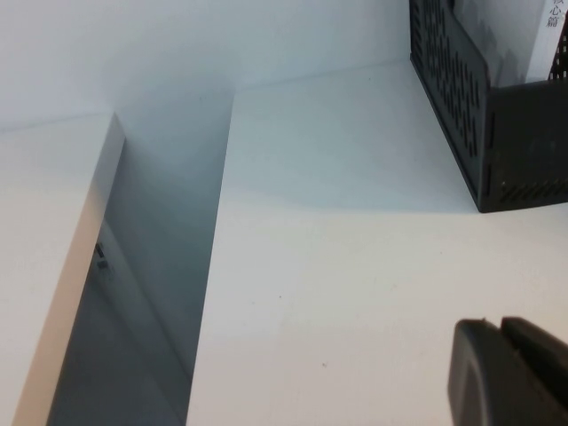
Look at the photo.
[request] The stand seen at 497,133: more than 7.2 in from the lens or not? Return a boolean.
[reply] true
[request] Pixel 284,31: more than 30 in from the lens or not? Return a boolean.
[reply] false
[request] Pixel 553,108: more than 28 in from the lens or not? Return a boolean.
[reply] false
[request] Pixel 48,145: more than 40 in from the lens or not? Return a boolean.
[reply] false
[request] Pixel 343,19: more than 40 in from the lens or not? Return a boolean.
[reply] false
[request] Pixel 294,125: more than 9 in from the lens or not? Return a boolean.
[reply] true
